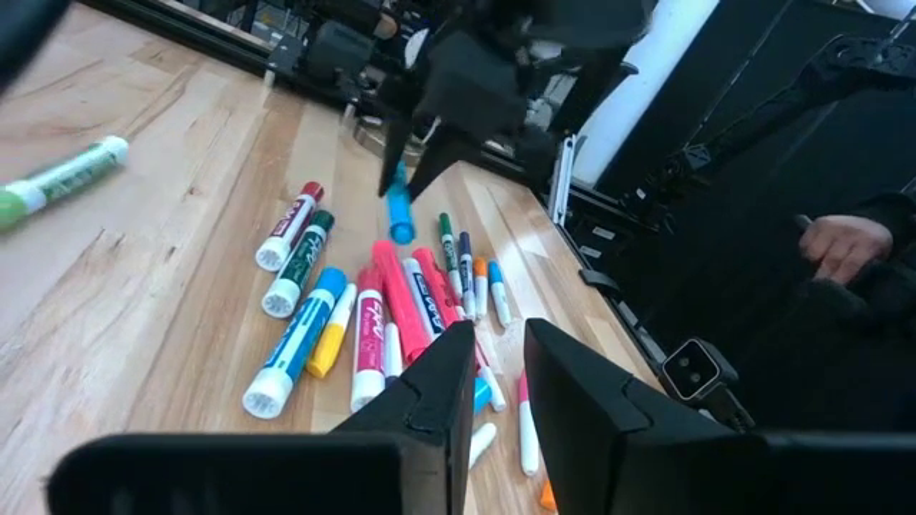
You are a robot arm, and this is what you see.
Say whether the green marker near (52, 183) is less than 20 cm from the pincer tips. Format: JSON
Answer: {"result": false}
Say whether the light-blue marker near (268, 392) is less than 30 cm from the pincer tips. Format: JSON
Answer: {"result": true}
